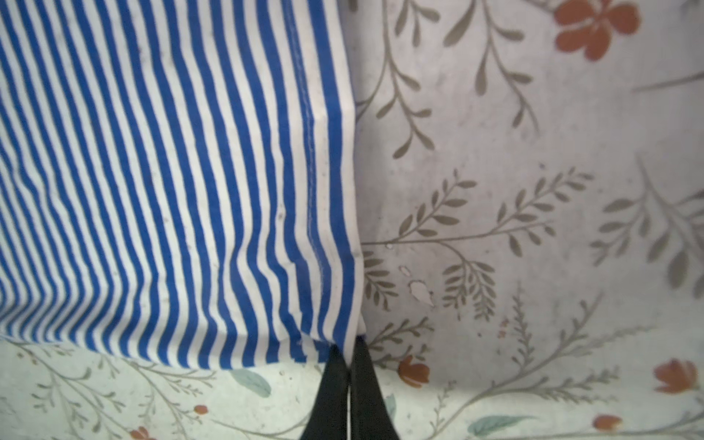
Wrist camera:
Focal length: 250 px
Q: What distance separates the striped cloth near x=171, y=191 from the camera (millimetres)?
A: I'd estimate 94 mm.
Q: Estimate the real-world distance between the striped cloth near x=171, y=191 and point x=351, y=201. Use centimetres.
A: Close to 7.0 cm.
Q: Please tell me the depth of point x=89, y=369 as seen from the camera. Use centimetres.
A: It's roughly 13.1 cm from the lens.
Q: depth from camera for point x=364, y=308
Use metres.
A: The camera is 0.094 m from point x=364, y=308.
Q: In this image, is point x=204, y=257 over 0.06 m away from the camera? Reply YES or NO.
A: YES
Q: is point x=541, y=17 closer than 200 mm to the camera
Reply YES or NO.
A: YES
